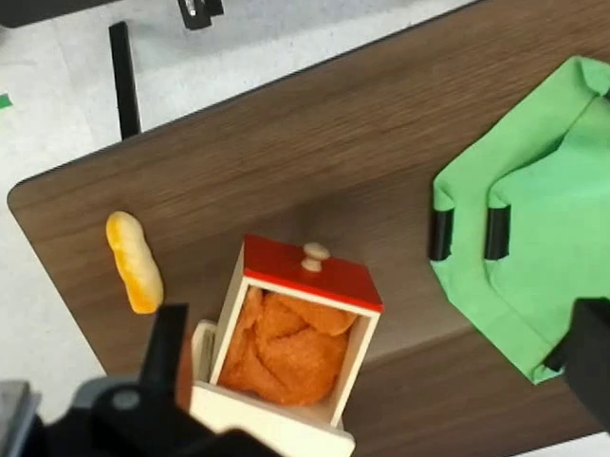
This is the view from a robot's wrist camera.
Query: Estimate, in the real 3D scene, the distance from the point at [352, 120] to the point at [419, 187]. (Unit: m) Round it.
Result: 0.08
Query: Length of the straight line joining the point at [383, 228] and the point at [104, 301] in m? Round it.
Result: 0.27
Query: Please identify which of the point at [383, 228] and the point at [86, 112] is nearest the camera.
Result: point at [383, 228]
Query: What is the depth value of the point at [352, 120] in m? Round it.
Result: 0.58
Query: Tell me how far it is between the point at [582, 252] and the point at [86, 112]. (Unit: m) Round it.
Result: 0.94
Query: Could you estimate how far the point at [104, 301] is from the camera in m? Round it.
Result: 0.64
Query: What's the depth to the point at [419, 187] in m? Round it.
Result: 0.60
